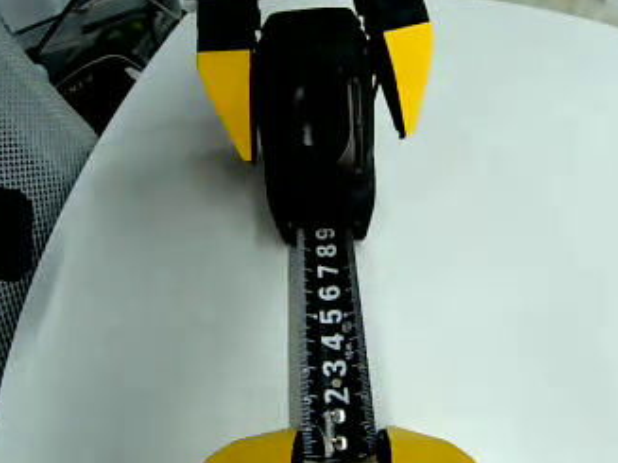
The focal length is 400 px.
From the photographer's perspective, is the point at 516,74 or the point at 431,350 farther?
the point at 516,74

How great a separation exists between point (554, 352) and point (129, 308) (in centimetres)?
18.6

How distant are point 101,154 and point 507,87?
0.980 ft

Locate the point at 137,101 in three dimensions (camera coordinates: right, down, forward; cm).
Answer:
(-14.0, -10.4, 29.0)

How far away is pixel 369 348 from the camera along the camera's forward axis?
0.148 m

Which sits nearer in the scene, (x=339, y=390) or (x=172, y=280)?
(x=339, y=390)

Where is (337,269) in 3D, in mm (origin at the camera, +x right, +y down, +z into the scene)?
(11, 15, 155)

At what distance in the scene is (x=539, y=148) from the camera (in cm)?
21.6

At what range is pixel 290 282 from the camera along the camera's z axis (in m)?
0.171

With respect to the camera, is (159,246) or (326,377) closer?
(326,377)

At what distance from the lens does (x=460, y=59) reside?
0.954 ft

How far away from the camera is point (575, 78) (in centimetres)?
27.7

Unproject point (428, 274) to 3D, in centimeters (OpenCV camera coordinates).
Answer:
(5.1, 1.9, 16.7)

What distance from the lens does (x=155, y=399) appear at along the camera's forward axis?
0.460ft

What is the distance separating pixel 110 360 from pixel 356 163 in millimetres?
132

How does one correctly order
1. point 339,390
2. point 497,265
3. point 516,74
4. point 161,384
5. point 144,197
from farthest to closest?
point 516,74
point 144,197
point 497,265
point 161,384
point 339,390

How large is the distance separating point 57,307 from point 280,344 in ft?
0.383

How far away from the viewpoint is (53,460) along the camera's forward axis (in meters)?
0.122

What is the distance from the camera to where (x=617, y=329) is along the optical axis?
138mm

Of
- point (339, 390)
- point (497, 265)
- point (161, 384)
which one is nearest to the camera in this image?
point (339, 390)

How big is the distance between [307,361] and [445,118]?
0.593ft

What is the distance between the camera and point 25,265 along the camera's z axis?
0.137 meters

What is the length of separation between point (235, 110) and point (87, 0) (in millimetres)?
1110
